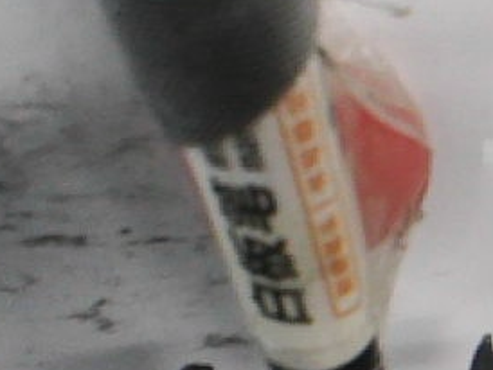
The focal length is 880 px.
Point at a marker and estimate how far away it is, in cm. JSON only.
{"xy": [276, 187], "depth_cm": 8.5}
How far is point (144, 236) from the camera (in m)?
0.12
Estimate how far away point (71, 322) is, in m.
0.14
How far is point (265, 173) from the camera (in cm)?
8.4
